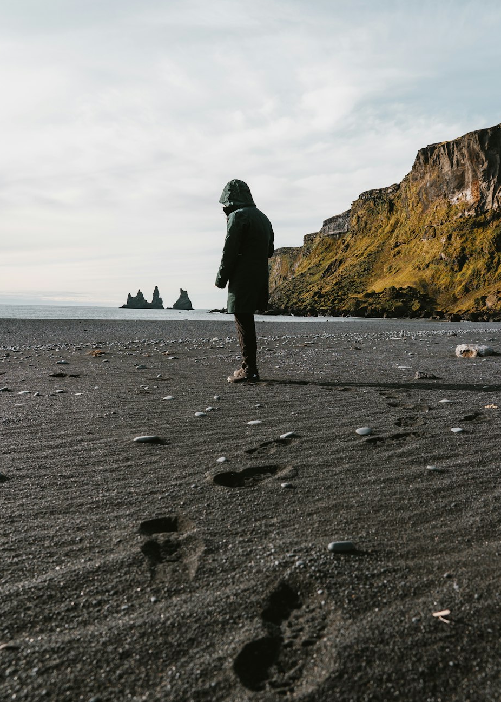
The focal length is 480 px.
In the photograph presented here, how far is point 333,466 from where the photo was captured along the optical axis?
3.17m

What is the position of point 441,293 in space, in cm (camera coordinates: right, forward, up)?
(2915, 7285, 882)

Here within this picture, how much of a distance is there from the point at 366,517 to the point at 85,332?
19109mm

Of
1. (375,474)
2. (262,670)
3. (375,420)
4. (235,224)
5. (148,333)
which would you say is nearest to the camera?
(262,670)

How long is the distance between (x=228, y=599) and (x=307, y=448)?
1914mm

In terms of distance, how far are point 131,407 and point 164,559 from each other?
10.2 feet

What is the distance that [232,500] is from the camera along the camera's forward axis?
8.57 feet

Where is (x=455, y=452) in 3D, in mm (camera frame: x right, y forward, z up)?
(1470, 3414, -728)

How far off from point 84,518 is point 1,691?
105cm

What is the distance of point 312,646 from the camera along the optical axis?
151 cm

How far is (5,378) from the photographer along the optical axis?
7.20 m

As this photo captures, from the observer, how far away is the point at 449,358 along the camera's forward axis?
9.32 meters

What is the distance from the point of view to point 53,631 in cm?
157

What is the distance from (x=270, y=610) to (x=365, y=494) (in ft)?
3.78

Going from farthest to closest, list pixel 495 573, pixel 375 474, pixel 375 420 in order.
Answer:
pixel 375 420
pixel 375 474
pixel 495 573

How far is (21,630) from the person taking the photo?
1573mm

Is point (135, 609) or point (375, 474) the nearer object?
point (135, 609)

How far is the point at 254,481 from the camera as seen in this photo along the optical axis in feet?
9.62

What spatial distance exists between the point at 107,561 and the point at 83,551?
0.16 m

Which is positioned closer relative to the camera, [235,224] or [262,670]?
[262,670]

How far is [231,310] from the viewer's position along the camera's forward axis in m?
7.03

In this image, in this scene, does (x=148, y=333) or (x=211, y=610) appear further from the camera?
(x=148, y=333)

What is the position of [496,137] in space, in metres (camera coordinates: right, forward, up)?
(38.19, 74.24, 33.17)
